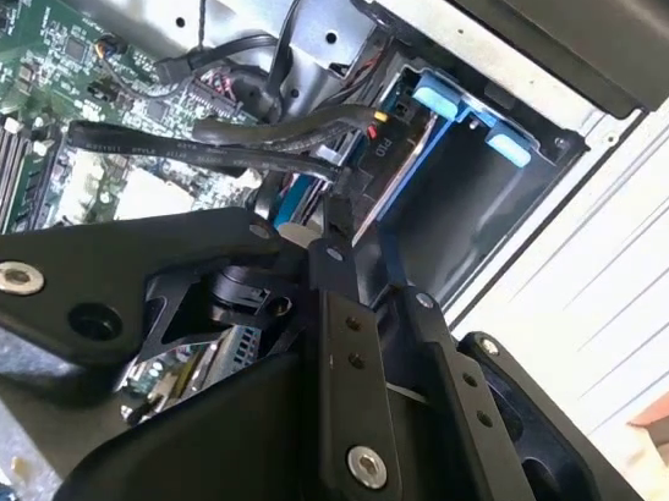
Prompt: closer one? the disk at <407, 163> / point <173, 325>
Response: The nearer one is point <173, 325>.

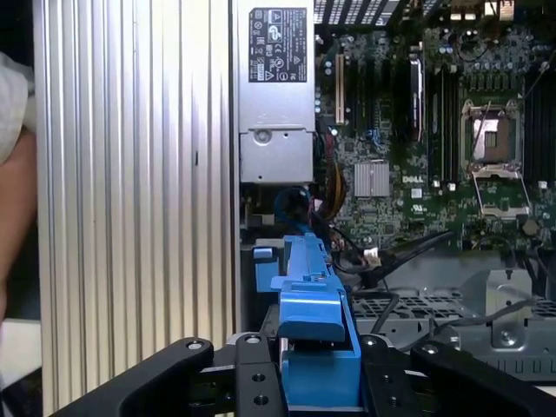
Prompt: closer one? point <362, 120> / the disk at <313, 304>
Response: The nearer one is the disk at <313, 304>.

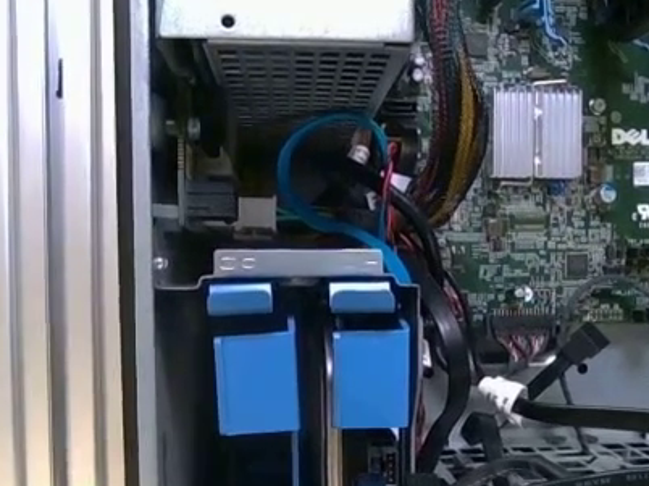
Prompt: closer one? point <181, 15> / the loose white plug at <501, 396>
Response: The nearer one is point <181, 15>.

